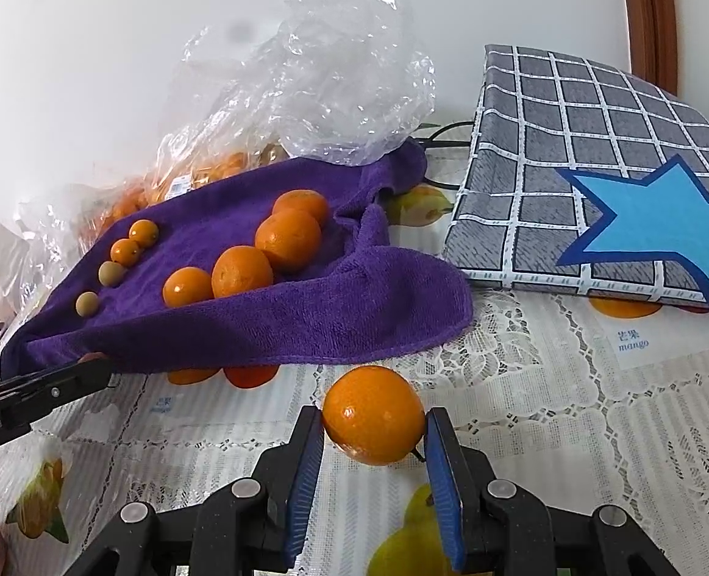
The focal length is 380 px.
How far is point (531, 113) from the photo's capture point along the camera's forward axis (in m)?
0.265

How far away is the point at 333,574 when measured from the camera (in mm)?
101

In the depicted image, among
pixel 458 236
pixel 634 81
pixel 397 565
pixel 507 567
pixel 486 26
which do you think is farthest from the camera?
pixel 486 26

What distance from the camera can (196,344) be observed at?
7.61 inches

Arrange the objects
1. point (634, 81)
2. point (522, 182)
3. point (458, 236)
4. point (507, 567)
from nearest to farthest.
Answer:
point (507, 567)
point (458, 236)
point (522, 182)
point (634, 81)

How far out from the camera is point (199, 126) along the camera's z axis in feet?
1.488

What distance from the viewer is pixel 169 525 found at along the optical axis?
6.5 cm

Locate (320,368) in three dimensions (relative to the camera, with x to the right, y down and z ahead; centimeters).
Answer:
(-1.6, 3.9, 17.9)

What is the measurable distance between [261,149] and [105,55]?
1.163ft

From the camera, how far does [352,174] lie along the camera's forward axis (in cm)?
28.6

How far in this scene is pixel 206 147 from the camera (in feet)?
1.474

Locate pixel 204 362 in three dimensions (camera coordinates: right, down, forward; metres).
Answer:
(-0.086, 0.041, 0.199)

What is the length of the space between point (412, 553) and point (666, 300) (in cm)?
16.2

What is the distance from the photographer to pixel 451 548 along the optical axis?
64 millimetres

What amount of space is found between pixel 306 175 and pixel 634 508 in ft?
1.097

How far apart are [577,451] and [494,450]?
33mm

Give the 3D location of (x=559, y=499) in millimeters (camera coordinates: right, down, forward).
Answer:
(71, 72, 100)

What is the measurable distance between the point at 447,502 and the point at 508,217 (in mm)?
167

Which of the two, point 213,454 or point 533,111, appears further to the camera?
point 533,111

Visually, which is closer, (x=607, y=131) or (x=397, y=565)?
(x=397, y=565)

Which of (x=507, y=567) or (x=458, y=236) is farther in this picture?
(x=458, y=236)

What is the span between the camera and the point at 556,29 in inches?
14.08

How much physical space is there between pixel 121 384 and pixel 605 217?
0.323 meters
